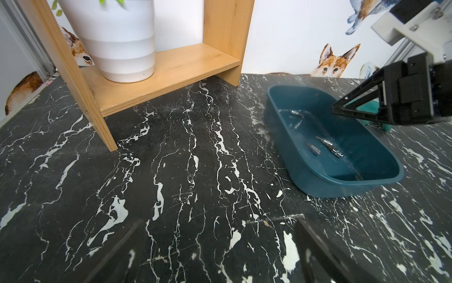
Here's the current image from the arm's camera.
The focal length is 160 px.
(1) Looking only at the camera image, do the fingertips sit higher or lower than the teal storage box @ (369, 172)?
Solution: lower
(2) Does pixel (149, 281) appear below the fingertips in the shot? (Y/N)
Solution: Y
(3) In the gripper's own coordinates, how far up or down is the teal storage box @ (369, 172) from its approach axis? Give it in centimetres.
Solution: 8.6 centimeters down
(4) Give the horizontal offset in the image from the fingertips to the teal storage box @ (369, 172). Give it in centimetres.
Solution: 25.9 centimeters right
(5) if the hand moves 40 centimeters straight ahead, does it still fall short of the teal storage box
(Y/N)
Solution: N
